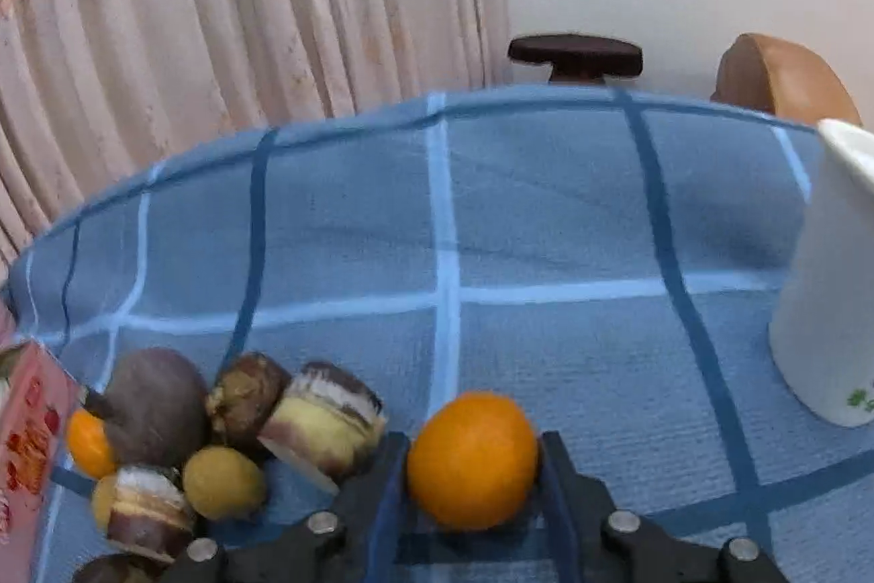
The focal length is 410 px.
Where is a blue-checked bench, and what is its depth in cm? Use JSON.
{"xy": [550, 258], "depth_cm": 18.4}
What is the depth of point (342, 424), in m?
0.112
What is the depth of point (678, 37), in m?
1.487
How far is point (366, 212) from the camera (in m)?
0.195
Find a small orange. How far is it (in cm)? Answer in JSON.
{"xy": [474, 460], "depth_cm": 10.1}
